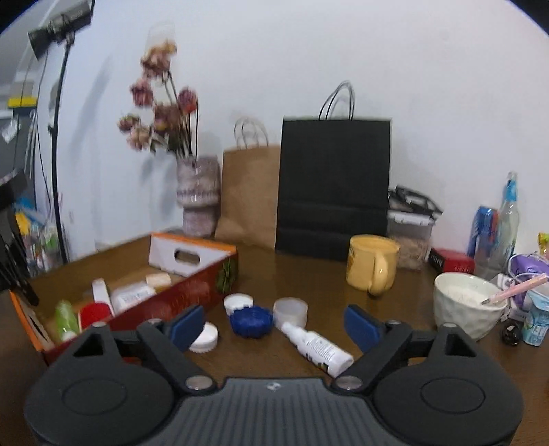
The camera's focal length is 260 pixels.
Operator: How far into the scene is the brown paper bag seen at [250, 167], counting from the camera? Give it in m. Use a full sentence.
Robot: The distance from the camera to the brown paper bag seen at [250, 167] is 0.665 metres.
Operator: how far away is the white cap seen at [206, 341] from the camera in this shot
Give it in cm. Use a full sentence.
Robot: The distance between the lens and the white cap seen at [206, 341] is 26.8 centimetres.
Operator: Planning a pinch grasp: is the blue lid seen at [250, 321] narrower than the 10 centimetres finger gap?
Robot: yes
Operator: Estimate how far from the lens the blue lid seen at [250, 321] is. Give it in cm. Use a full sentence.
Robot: From the viewpoint of this photo, the blue lid seen at [250, 321] is 29.9 centimetres away.
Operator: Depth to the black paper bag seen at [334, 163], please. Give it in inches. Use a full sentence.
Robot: The black paper bag seen at [334, 163] sits 20.7 inches from the camera.
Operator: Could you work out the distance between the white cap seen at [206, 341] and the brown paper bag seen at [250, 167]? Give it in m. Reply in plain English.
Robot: Straight-line distance, the white cap seen at [206, 341] to the brown paper bag seen at [250, 167]: 0.511 metres.
